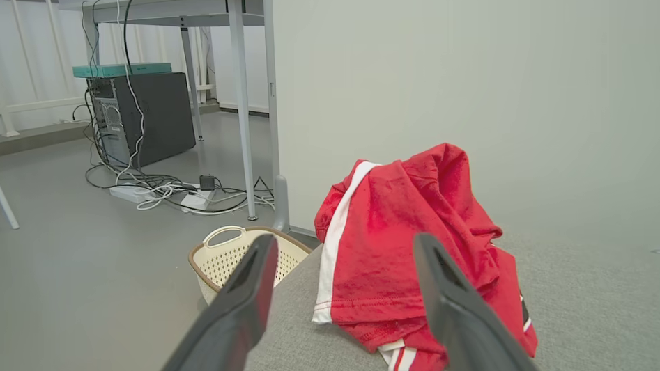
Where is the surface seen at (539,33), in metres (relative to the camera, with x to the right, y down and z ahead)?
(0.413, -0.300, 0.664)

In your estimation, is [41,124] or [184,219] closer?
[184,219]

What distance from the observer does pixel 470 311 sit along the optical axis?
7.0 centimetres

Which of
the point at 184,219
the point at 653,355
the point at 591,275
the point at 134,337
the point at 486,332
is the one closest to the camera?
the point at 486,332

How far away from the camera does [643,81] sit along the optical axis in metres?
0.602

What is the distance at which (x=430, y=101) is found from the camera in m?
0.802

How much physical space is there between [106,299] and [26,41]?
2.402 m

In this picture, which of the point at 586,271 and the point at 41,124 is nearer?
the point at 586,271

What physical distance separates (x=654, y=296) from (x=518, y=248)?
14.3cm

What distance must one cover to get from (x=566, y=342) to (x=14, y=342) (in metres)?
1.163

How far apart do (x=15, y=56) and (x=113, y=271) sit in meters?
2.216

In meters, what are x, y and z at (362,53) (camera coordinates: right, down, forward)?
(0.081, -0.312, 0.841)

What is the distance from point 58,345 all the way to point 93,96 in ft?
4.799

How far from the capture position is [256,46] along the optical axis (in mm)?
2772

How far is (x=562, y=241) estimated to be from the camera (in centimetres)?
43.6

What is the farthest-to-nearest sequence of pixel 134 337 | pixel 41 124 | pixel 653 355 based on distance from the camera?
1. pixel 41 124
2. pixel 134 337
3. pixel 653 355

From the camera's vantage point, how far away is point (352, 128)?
91.2cm

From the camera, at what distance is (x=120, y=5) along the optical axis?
4.519ft

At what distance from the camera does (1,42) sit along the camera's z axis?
7.580ft

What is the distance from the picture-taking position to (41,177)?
1.926 meters

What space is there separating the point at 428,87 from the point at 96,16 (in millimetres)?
1532

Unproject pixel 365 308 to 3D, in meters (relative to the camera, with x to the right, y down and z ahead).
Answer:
(0.029, 0.100, 0.267)

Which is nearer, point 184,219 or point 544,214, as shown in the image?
point 544,214
